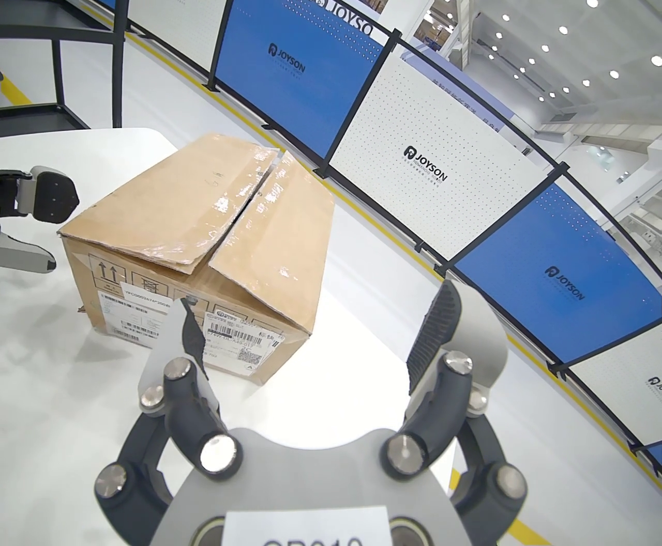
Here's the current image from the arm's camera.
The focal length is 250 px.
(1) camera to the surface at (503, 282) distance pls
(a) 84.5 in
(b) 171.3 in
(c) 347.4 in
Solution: (a)
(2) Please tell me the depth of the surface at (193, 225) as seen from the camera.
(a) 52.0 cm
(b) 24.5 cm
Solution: (b)
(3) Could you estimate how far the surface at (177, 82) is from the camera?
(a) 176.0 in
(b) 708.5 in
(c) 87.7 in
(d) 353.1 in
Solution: (c)
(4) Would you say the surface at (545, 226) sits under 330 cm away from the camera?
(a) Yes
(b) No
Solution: (a)
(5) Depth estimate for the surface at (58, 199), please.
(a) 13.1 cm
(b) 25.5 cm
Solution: (b)
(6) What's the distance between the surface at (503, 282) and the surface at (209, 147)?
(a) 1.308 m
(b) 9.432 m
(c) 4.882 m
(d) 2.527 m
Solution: (d)
